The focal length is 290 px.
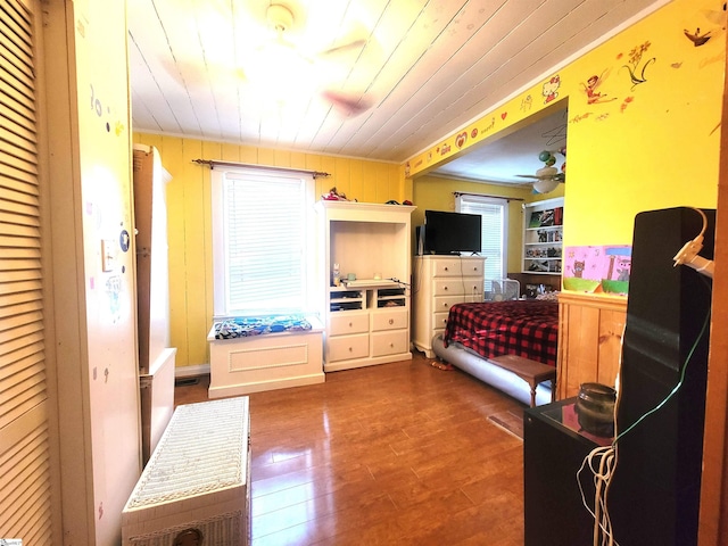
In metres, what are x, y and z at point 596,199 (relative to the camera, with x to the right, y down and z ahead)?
(1.24, -0.39, 1.56)

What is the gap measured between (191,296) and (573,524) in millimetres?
3281

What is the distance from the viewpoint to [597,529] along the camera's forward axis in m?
0.82

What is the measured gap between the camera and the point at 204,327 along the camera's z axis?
309 cm

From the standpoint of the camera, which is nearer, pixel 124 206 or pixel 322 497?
pixel 124 206

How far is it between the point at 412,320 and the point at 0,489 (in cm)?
350

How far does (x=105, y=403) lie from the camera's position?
0.90m

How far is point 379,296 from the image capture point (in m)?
3.47

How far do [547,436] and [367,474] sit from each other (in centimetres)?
104

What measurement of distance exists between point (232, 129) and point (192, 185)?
0.73m

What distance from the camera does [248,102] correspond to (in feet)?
7.48

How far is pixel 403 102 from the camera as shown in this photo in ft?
7.54

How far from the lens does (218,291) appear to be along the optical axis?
3119 mm

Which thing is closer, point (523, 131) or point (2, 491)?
point (2, 491)

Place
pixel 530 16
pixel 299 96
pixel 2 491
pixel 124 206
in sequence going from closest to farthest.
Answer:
pixel 2 491, pixel 124 206, pixel 530 16, pixel 299 96

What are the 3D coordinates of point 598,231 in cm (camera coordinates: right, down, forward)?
(124, -22, 155)

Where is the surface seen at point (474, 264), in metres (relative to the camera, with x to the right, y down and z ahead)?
(1.37, -0.11, 3.62)

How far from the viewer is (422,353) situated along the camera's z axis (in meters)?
3.68

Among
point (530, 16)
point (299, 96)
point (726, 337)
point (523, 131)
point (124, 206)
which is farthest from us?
point (523, 131)

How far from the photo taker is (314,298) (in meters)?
3.42

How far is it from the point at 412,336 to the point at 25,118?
364 cm

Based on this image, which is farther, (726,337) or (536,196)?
(536,196)

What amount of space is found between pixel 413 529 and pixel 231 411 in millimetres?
1027
